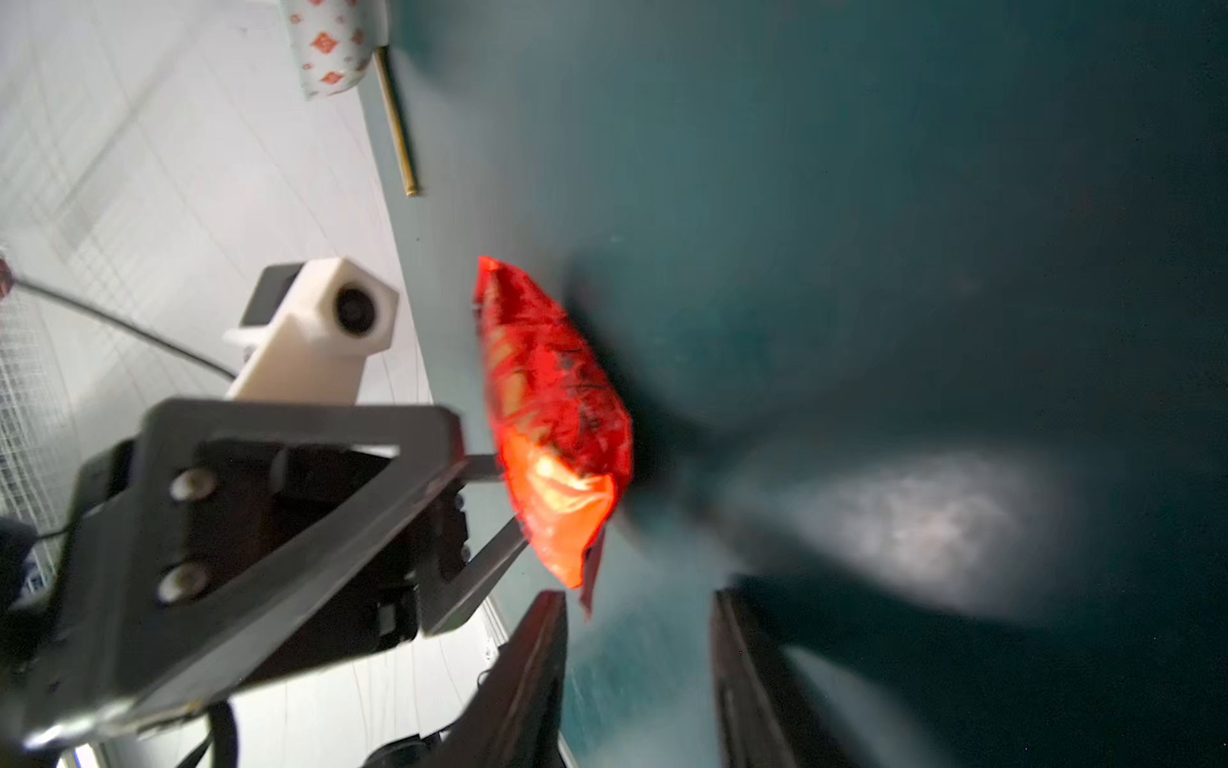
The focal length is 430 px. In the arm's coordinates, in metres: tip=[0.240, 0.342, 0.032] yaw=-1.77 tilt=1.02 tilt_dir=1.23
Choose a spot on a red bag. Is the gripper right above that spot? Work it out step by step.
Red bag: at (560, 422)
Where the gripper would land: (699, 580)
Offset right in the image ≈ -0.027 m
Offset up in the image ≈ 0.035 m
Image right, in the arm's axes = (cos(yaw), sin(yaw)) = (cos(-1.77), sin(-1.77)) = (-0.198, -0.980)
Image up, in the arm's axes = (-sin(yaw), cos(yaw)) = (0.980, -0.198)
Move = offset right · image right + offset up · image up = -0.027 · (-0.198, -0.980) + 0.035 · (0.980, -0.198) = (0.040, 0.020) m
New position = tip + move = (0.240, 0.342) + (0.040, 0.020) = (0.280, 0.362) m
Length of the move = √(0.040² + 0.020²) = 0.045 m
Lined up (within 0.02 m)? 0.045 ≥ 0.02, so no
